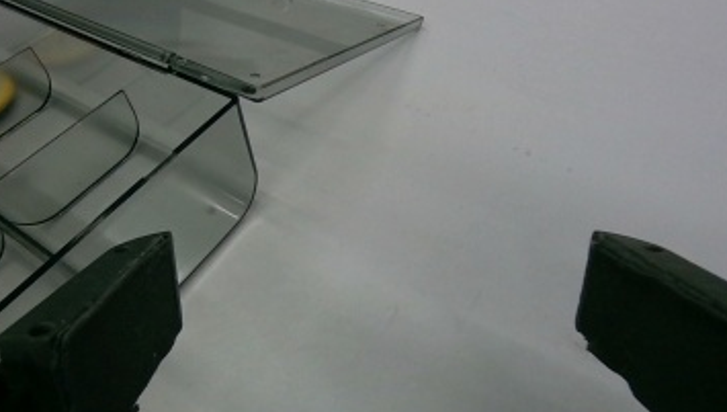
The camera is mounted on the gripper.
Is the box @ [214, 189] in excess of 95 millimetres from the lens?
Yes
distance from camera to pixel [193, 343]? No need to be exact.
126 millimetres
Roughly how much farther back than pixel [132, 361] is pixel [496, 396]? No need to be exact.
48 millimetres
